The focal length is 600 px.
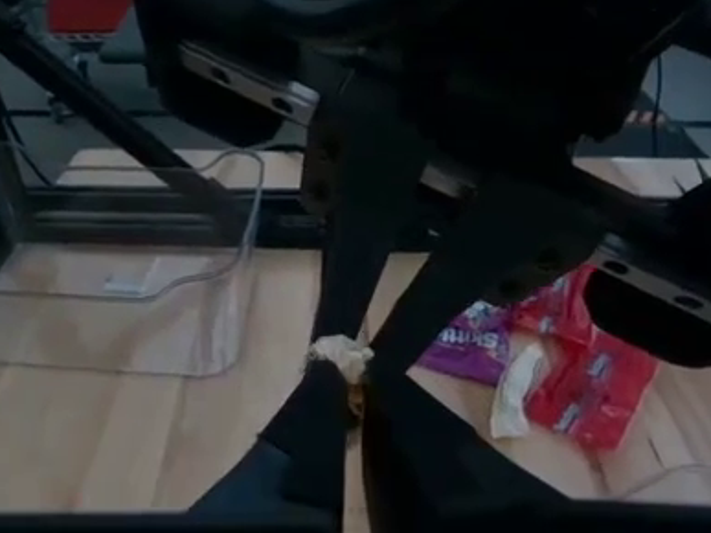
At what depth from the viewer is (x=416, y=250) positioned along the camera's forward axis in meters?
0.561

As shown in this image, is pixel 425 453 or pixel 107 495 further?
pixel 107 495

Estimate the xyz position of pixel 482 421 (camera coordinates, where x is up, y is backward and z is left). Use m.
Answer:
(-0.107, -0.425, -0.086)

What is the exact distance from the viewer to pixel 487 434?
0.417 meters

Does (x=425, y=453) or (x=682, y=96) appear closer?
(x=425, y=453)

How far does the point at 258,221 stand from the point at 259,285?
0.223 ft

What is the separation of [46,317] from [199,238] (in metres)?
0.155

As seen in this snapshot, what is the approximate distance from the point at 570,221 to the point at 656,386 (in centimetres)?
37.1

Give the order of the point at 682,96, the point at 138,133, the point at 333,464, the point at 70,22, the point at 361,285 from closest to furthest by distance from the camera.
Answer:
the point at 333,464 → the point at 361,285 → the point at 138,133 → the point at 70,22 → the point at 682,96

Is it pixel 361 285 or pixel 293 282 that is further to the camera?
pixel 293 282

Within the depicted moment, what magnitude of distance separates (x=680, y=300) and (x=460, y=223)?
2.82 inches

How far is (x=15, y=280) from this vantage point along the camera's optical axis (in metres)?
0.505

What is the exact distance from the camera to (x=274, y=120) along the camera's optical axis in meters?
0.193

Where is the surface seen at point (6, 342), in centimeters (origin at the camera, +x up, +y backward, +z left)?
(-6.1, -44.7, 27.9)

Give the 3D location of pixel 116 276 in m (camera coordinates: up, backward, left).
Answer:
(-0.009, -0.519, 0.215)

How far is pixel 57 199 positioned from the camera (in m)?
0.571

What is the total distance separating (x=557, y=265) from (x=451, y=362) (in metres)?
0.313

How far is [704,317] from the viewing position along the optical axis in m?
0.179

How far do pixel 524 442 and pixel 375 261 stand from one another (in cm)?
31.1

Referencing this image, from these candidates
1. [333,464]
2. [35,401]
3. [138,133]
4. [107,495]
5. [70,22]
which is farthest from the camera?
[70,22]

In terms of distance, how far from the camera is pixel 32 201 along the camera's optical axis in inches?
21.55

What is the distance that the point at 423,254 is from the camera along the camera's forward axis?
56.4 centimetres

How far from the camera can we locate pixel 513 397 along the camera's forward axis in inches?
17.39
